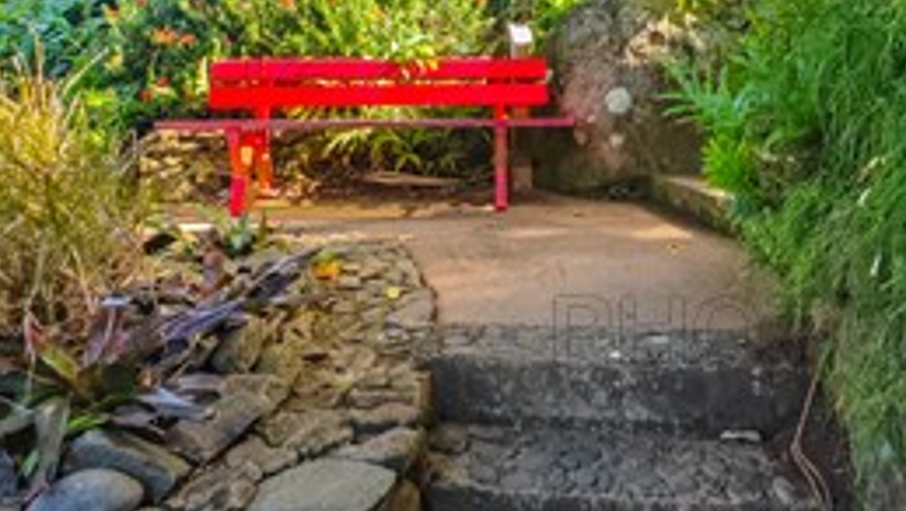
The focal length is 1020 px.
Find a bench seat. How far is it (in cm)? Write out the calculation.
Location: (362, 96)
Edges: (159, 124), (547, 96)
Size in the image = √((547 - 159)² + (124 - 96)²) = 389 px
Physical size ≈ 169.8 cm
Distance from the camera = focal length · physical size / size in the image = 1020 · 169.8 / 389 = 445.2 cm
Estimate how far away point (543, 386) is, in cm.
273.7
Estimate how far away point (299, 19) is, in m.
5.033
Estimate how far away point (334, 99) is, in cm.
439.7
